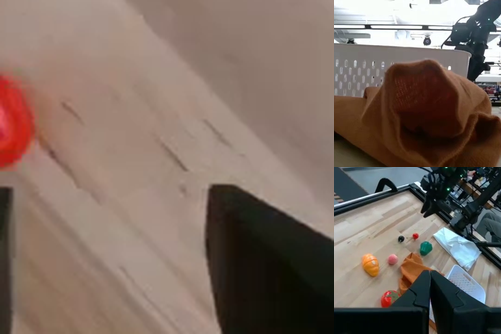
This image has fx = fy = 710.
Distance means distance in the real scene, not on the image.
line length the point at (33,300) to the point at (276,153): 84 millimetres
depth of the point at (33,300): 214 millimetres
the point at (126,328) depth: 215 millimetres
